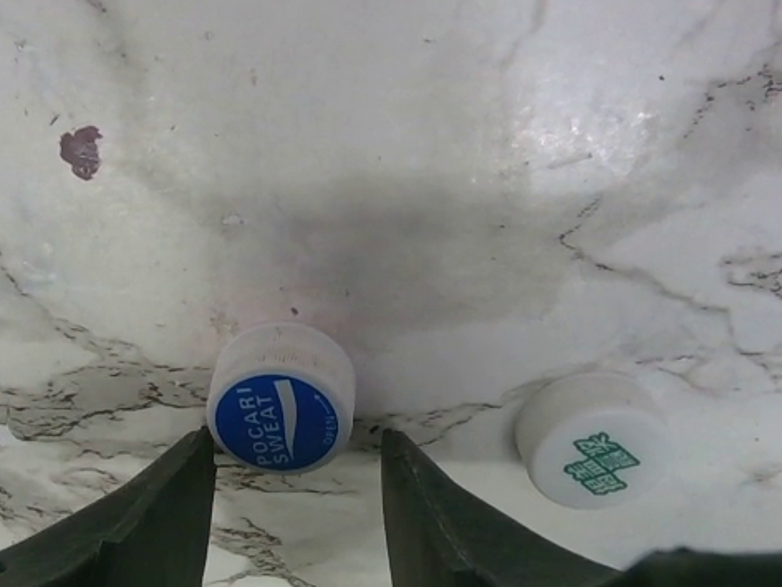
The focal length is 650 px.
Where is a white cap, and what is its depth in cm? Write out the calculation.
Position in the image: (588, 441)
Edge pixels: (528, 472), (656, 407)
Apparent size = √((656 − 528)² + (472 − 407)²) = 144 px
Physical size ≈ 2.9 cm
Depth = focal length × physical size ÷ apparent size = 650 × 2.9 ÷ 144 = 13.1 cm
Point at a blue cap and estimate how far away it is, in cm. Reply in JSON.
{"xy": [279, 397], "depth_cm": 12.6}
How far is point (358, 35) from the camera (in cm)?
10.4
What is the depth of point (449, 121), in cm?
11.0
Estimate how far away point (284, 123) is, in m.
0.112
